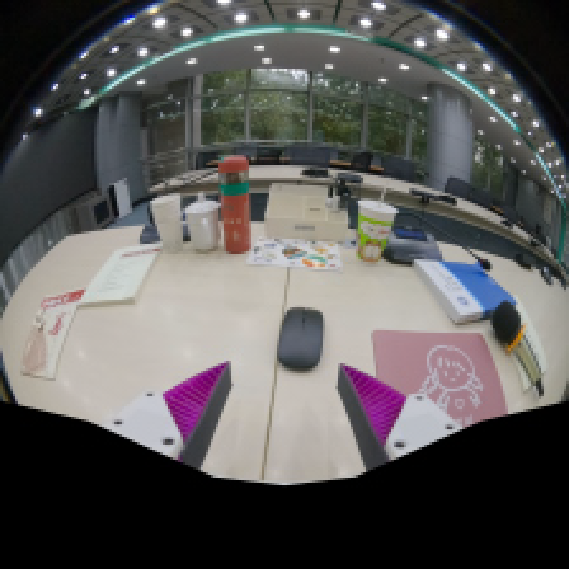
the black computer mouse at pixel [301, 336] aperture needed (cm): 5.4
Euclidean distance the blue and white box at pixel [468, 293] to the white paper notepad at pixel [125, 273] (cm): 79.0
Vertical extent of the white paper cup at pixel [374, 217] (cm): 13.5
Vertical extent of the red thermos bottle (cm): 21.1
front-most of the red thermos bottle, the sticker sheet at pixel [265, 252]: red thermos bottle
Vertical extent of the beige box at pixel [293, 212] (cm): 11.1
